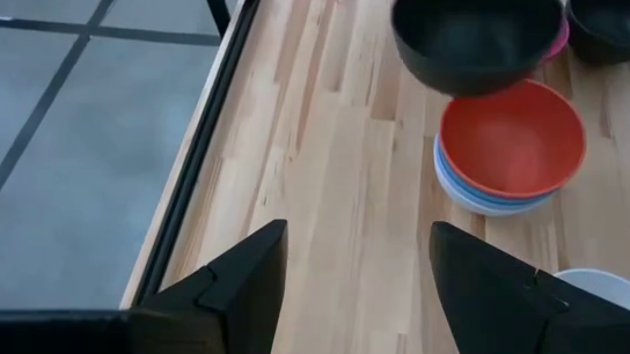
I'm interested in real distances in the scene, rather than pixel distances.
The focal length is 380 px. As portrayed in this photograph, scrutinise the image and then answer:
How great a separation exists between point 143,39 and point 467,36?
199.8 centimetres

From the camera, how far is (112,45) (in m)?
1.99

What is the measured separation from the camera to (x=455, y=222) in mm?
488

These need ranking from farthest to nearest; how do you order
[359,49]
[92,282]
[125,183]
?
[125,183]
[92,282]
[359,49]

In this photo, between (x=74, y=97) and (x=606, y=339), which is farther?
(x=74, y=97)

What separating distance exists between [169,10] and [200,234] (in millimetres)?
1933

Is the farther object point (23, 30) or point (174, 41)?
point (23, 30)

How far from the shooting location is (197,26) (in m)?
1.97

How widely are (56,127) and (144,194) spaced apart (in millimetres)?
630

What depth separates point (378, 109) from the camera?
0.58m

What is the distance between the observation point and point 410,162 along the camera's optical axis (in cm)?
53.3

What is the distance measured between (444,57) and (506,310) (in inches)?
13.74

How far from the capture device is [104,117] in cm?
177.0

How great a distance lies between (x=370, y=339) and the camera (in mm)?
438

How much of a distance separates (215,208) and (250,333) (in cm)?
48.1

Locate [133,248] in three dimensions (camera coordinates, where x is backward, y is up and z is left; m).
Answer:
(-1.453, -0.271, 0.688)

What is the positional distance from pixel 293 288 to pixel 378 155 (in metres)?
0.22

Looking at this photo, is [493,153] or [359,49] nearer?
[493,153]

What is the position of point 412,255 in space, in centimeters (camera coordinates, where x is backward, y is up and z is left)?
(-47.6, -10.0, -12.6)

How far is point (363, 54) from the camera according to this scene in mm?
632

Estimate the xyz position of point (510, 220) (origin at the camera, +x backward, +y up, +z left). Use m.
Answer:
(-0.481, -0.057, -0.257)

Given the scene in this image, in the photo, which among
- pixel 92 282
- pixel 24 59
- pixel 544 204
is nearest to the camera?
pixel 544 204

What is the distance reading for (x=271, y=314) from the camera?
87mm
